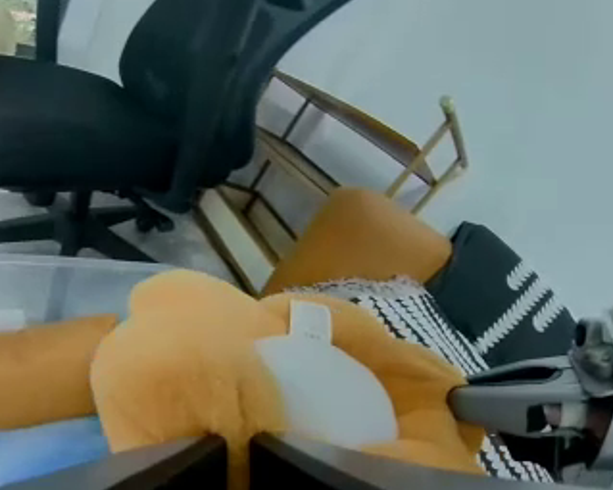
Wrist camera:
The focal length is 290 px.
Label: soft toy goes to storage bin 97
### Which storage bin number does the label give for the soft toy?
Storage bin 97

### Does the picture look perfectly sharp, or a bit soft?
The picture looks a bit soft and blurry.

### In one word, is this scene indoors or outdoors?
Indoors

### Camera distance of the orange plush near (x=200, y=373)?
About 9.4 centimetres.

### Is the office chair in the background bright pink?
No, the office chair is black.

